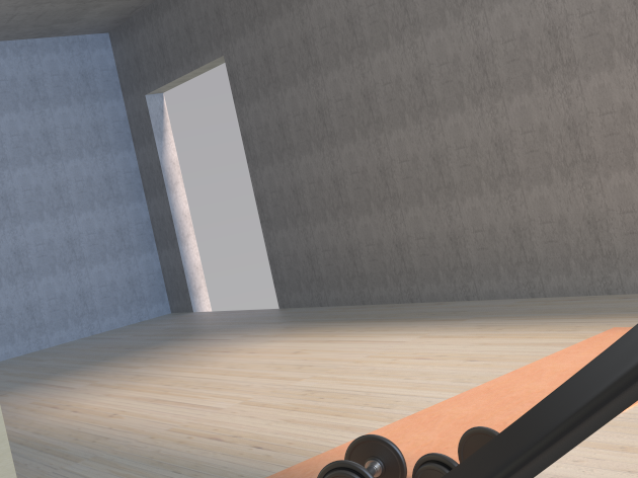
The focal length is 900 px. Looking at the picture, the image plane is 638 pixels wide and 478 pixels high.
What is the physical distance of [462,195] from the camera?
5361 millimetres

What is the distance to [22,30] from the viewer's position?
7.72 m

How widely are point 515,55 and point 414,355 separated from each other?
1.77 metres

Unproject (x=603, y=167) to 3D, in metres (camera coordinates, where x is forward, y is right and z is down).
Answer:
(4.57, 1.43, -0.36)

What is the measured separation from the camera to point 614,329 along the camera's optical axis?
3863mm

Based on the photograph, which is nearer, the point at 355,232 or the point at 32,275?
the point at 355,232

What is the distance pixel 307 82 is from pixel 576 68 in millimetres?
2222

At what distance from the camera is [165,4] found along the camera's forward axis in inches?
299

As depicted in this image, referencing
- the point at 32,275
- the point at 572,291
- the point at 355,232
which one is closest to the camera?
the point at 572,291

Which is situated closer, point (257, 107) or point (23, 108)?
point (257, 107)

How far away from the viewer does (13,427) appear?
14.8 ft

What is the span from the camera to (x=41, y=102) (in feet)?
26.5

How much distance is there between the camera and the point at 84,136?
8.30 m

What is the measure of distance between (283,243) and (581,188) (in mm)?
2786

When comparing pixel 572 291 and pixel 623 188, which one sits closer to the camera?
pixel 623 188

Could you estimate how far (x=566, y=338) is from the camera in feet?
12.8

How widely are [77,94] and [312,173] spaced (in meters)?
3.00

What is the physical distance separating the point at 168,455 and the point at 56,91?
5615 mm

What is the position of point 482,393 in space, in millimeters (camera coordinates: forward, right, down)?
(3276, 589, 557)

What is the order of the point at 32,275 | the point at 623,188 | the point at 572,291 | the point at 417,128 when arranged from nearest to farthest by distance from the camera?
1. the point at 623,188
2. the point at 572,291
3. the point at 417,128
4. the point at 32,275

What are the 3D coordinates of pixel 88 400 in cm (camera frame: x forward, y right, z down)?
(485, -125, 88)

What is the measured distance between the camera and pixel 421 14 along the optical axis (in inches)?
209

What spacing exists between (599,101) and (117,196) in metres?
5.14
